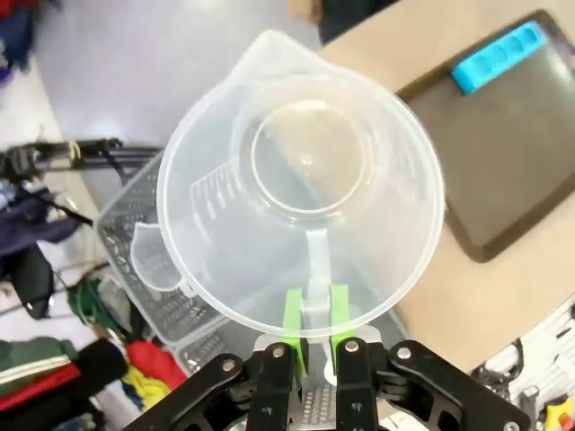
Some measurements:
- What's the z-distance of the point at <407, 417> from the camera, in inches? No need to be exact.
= 26
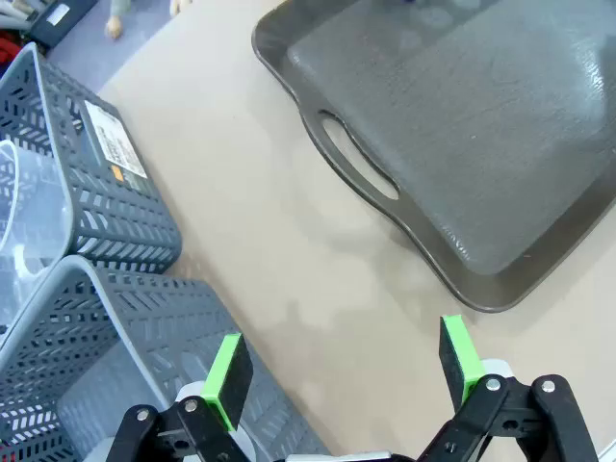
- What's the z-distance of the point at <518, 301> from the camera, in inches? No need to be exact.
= 7
